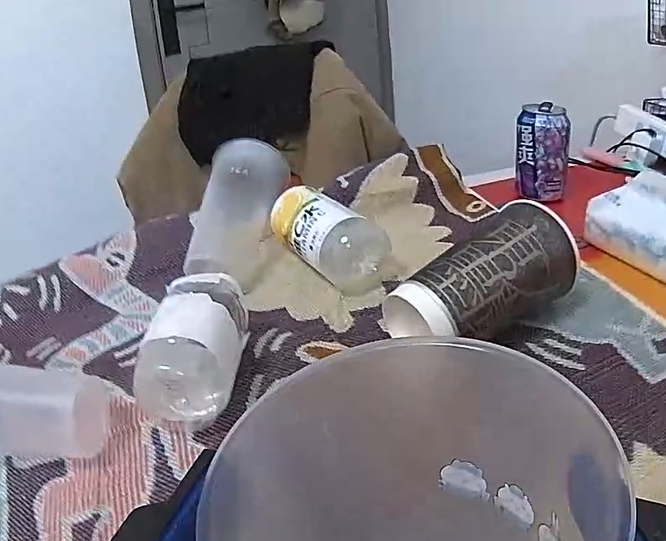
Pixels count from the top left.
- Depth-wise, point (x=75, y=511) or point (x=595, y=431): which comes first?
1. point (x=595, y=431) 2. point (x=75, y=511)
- 1. point (x=595, y=431)
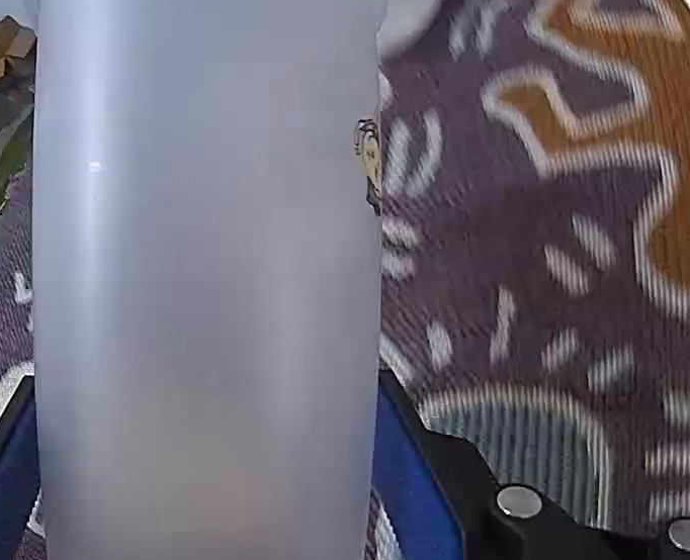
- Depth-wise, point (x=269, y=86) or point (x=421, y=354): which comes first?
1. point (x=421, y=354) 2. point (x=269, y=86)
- 2. point (x=269, y=86)
